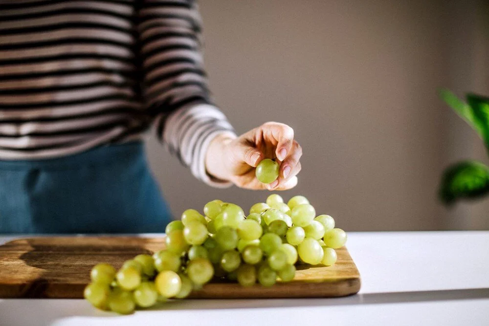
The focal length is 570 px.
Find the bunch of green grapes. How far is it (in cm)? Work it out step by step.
Location: (220, 252)
Endpoints: (83, 293), (334, 221)
Apparent span = √((334 - 83)² + (293 - 221)²) = 261 px
True span ≈ 24.0 cm
Depth = focal length · true span / apparent span = 570 · 24.0 / 261 = 52.4 cm
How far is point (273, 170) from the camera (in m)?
0.550
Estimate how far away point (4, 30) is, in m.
0.791
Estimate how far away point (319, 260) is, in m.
0.558
